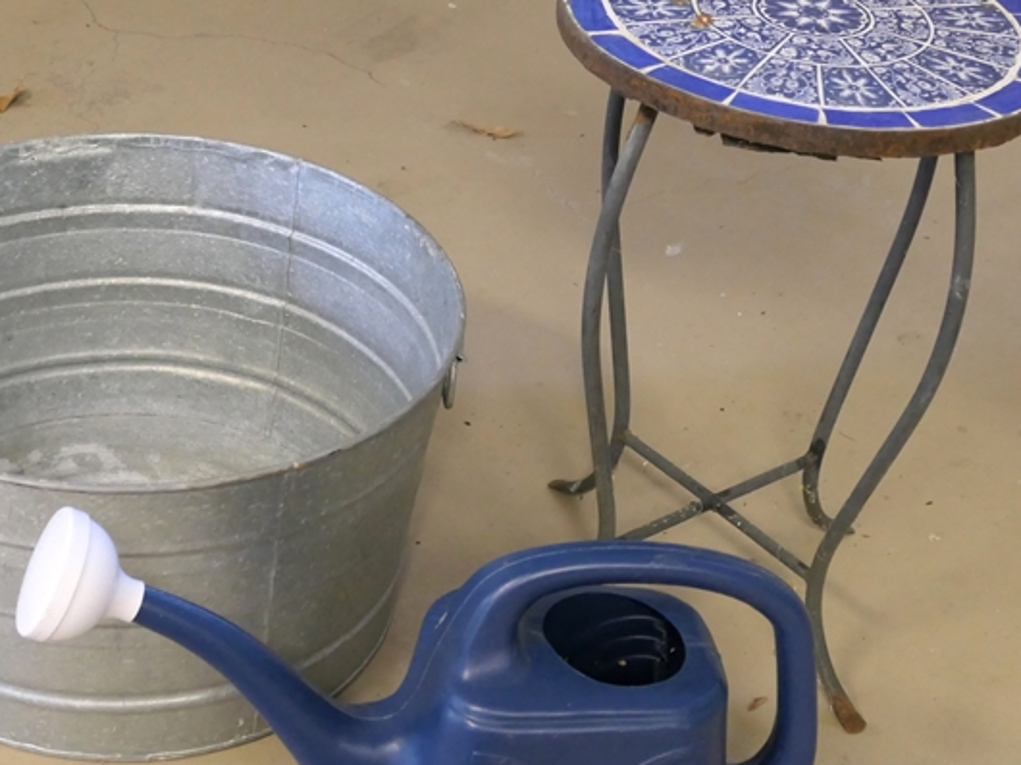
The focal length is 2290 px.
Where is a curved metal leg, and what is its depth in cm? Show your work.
Location: (898, 432)
Opposite edges: (840, 721), (973, 155)
Apparent span = √((973 − 840)² + (721 − 155)²) = 581 px
True span ≈ 44.5 cm
Distance from the camera = focal length × true span / apparent span = 2290 × 44.5 / 581 = 175.4 cm
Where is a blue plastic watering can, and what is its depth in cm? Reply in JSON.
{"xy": [515, 752], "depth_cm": 150.3}
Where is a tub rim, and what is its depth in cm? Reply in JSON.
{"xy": [37, 484], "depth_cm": 155.7}
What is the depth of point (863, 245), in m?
2.467
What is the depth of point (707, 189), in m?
2.555
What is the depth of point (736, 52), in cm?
165.1
